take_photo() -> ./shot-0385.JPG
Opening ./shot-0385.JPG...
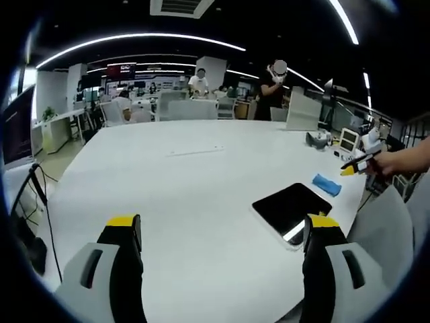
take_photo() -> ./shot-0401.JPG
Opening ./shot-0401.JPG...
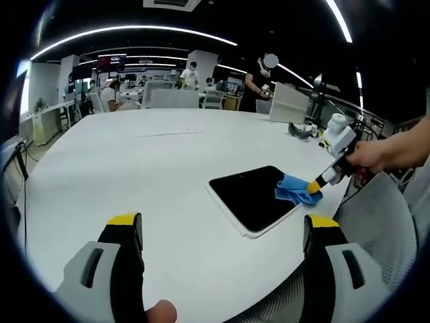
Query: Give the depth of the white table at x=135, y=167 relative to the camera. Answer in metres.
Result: The distance from the camera to the white table at x=135, y=167 is 0.34 metres.
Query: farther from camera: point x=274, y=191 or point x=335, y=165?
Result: Of point x=274, y=191 and point x=335, y=165, the one with the larger depth is point x=274, y=191.
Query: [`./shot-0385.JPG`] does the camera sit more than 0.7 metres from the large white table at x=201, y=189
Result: no
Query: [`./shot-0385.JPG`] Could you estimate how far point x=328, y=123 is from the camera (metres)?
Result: The camera sees point x=328, y=123 at a depth of 1.55 metres.
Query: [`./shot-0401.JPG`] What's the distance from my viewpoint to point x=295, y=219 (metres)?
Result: Point x=295, y=219 is at a depth of 0.26 metres.
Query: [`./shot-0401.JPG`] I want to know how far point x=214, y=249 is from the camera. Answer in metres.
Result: By my estimate, point x=214, y=249 is 0.19 metres from the camera.
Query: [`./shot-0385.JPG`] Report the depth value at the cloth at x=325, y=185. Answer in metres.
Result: The cloth at x=325, y=185 appears at a camera distance of 0.42 metres.
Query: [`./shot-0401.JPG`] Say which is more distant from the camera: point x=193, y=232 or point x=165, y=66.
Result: Of point x=193, y=232 and point x=165, y=66, the one sitting further away is point x=165, y=66.
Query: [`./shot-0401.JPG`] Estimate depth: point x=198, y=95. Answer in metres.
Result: Looking through the camera, point x=198, y=95 is about 1.29 metres away.
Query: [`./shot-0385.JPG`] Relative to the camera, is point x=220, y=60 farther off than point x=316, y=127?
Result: yes
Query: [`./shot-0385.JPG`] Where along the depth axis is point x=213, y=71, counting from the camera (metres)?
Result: The depth of point x=213, y=71 is 4.23 metres.
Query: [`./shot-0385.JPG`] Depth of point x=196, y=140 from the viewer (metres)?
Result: Point x=196, y=140 sits 0.74 metres from the camera.
